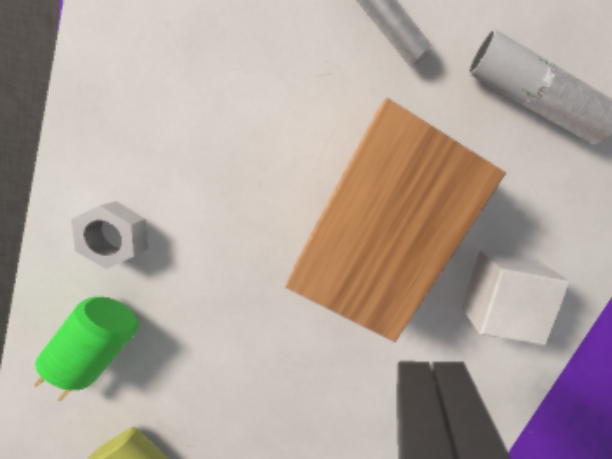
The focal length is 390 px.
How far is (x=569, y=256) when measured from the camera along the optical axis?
0.599ft

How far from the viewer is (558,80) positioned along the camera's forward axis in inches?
6.00

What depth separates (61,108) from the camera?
0.650 ft

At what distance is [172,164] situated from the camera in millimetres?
197

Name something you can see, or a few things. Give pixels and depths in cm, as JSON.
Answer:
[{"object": "battery", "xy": [546, 87], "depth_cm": 15.3}, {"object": "nut", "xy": [96, 240], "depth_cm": 20.3}, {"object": "cube", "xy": [513, 298], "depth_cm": 15.8}, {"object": "charger", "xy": [86, 345], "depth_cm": 19.0}, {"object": "block", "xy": [393, 221], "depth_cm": 14.9}]

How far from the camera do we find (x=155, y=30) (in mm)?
186

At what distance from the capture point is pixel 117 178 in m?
0.20

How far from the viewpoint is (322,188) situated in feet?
0.63

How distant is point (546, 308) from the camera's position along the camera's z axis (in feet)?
0.52
